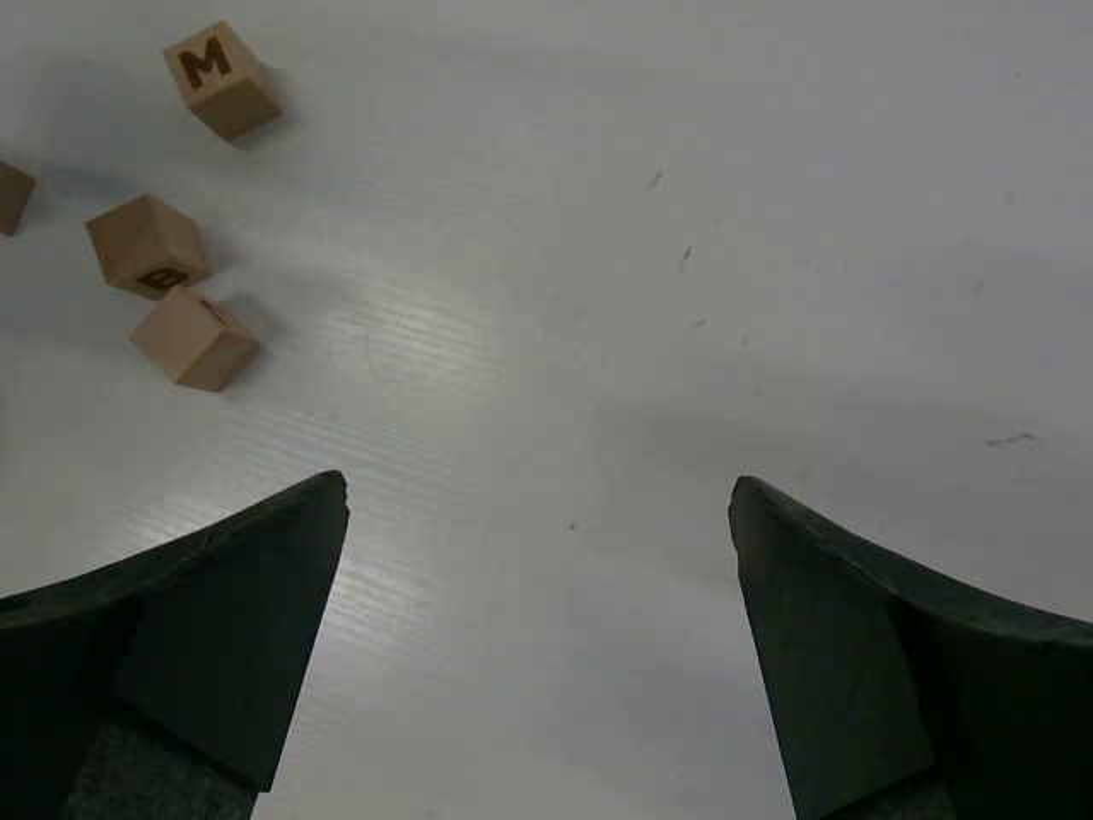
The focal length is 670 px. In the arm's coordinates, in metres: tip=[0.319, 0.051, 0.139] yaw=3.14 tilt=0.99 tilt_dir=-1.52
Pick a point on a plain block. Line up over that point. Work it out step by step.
Plain block: pixel (149, 251)
Going straight down, the gripper lands at: (576, 488)
Offset right in the picture: about -0.171 m
Offset up in the picture: about 0.095 m
Picture right, in the arm's axes = (cos(yaw), sin(yaw)) = (cos(3.14), sin(3.14)) = (-1.000, 0.002)
Picture up, in the arm's axes = (-sin(yaw), cos(yaw)) = (-0.002, -1.000)
Move = offset right * picture right + offset up * picture up = -0.171 * (-1.000, 0.002) + 0.095 * (-0.002, -1.000) = (0.171, -0.095) m
New position = tip + move = (0.319, 0.051) + (0.171, -0.095) = (0.490, -0.044) m
Distance to move = sqrt(0.171^2 + (-0.095)^2) = 0.196 m
Already lined up (within 0.02 m)? 0.196 >= 0.02, so no
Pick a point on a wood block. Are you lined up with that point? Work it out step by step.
Wood block: pixel (222, 81)
Going straight down, the gripper lands at: (576, 488)
Offset right in the picture: about -0.143 m
Offset up in the picture: about 0.167 m
Picture right, in the arm's axes = (cos(yaw), sin(yaw)) = (cos(3.14), sin(3.14)) = (-1.000, 0.002)
Picture up, in the arm's axes = (-sin(yaw), cos(yaw)) = (-0.002, -1.000)
Move = offset right * picture right + offset up * picture up = -0.143 * (-1.000, 0.002) + 0.167 * (-0.002, -1.000) = (0.143, -0.167) m
New position = tip + move = (0.319, 0.051) + (0.143, -0.167) = (0.462, -0.116) m
Distance to move = sqrt(0.143^2 + (-0.167)^2) = 0.220 m
Lined up (within 0.02 m)? 0.220 >= 0.02, so no
